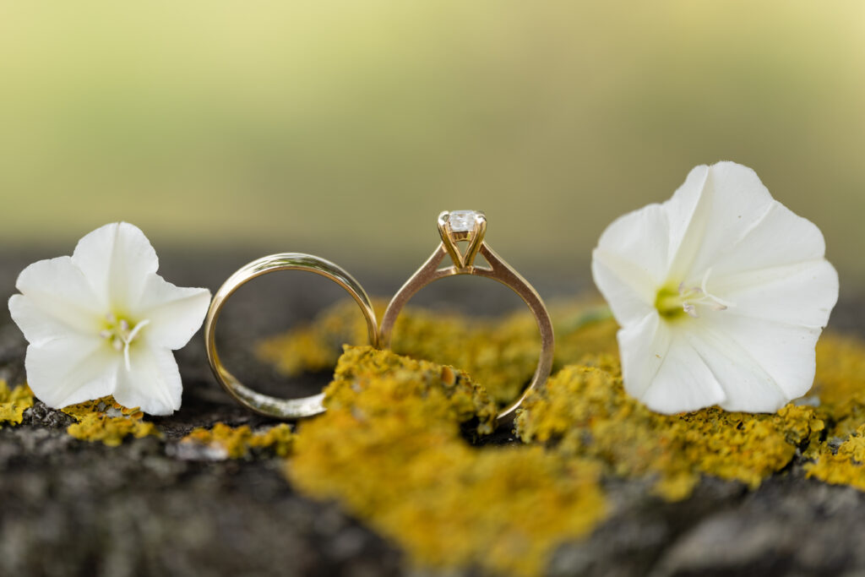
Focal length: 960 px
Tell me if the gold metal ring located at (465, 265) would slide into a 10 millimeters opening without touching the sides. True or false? False.
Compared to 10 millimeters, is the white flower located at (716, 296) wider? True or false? True.
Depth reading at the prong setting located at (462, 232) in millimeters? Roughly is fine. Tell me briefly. Approximately 116 millimeters.
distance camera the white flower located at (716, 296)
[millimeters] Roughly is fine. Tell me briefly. Around 114 millimeters.
